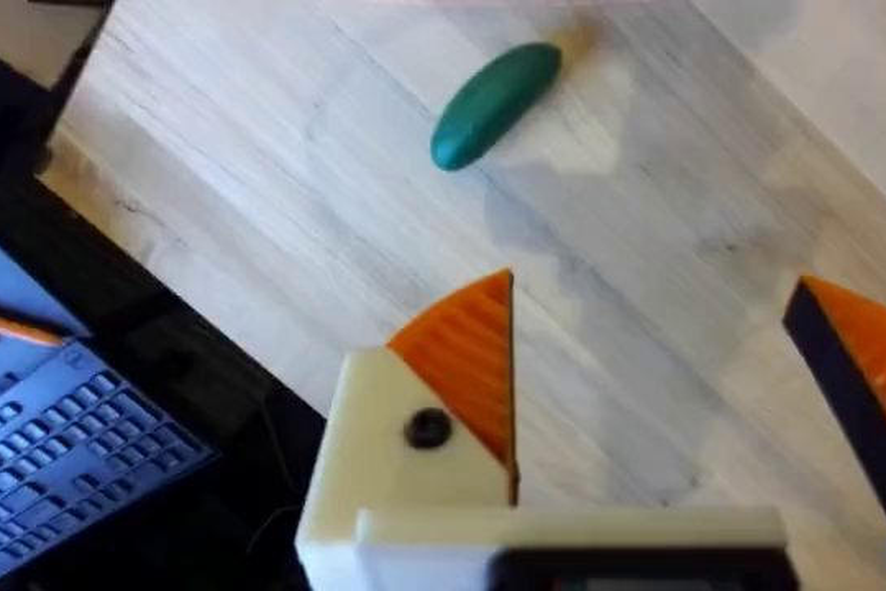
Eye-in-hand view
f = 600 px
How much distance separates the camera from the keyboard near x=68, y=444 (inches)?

18.6 in

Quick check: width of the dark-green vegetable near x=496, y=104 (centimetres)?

3.6 cm

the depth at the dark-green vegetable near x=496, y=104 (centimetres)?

33.6 cm

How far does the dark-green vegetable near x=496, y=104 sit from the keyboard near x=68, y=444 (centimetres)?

43.1 cm

